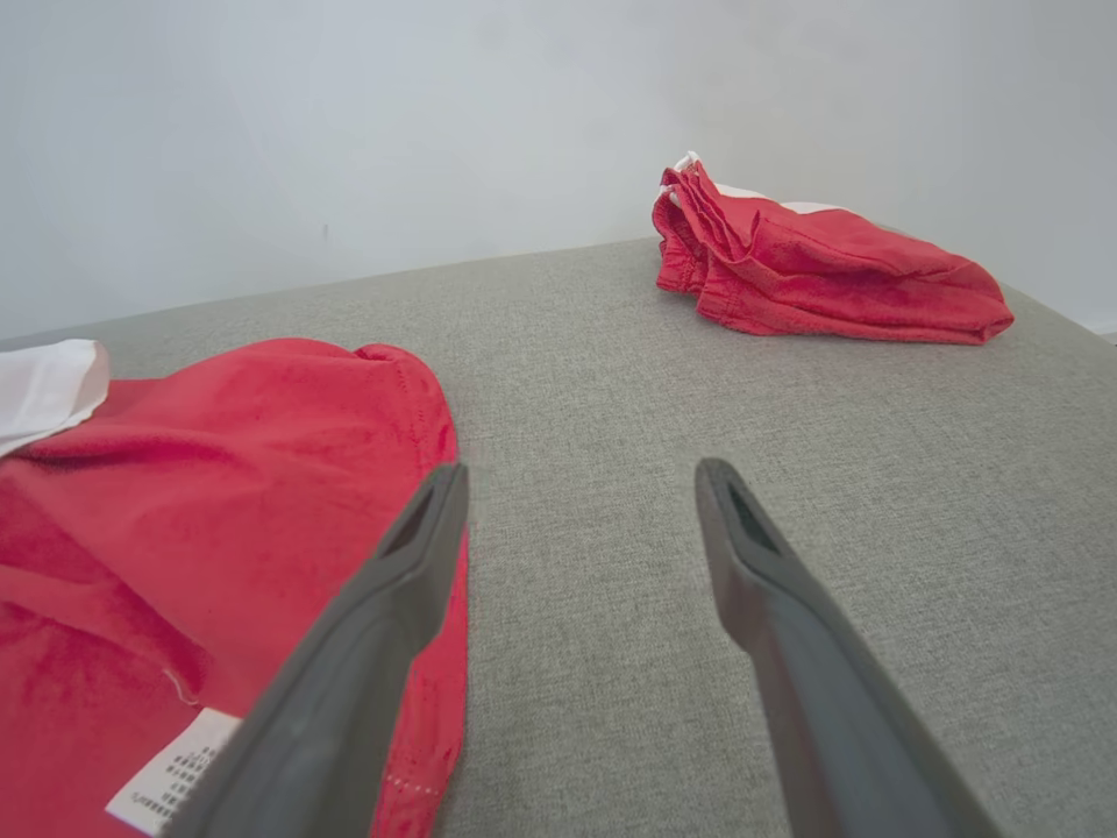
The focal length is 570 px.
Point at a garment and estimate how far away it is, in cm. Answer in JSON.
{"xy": [794, 269], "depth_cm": 27.9}
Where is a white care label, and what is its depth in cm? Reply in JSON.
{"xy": [148, 801], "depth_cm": 13.6}
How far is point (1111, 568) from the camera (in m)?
0.183
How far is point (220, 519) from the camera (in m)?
0.173
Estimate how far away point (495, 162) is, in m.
0.542
